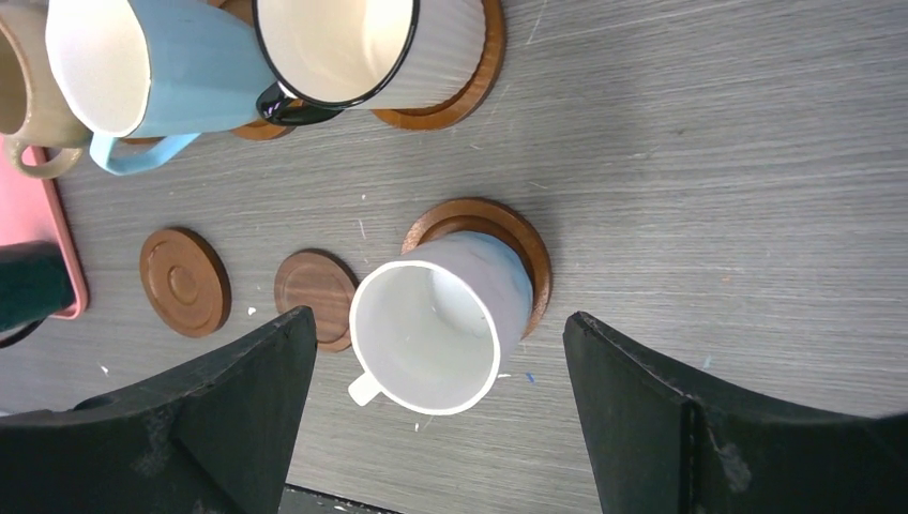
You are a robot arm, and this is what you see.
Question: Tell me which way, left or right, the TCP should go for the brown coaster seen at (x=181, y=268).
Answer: Looks like left.

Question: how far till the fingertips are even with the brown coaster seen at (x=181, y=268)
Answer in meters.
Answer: 0.196m in the pointing direction.

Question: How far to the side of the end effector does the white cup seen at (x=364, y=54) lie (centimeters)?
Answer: From here, 4.9cm to the left.

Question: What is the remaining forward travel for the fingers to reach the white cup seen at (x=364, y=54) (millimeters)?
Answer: Something like 205mm.

